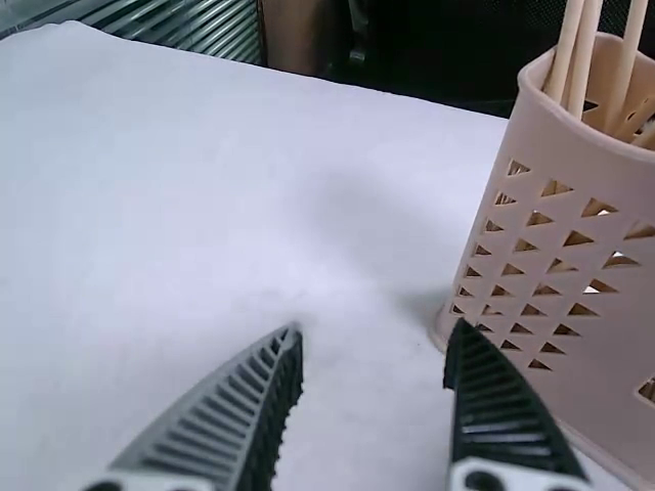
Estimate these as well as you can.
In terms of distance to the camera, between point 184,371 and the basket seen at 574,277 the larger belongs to point 184,371.
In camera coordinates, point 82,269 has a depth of 304 mm.
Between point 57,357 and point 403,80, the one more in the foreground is point 57,357.
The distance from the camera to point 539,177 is 169 mm.
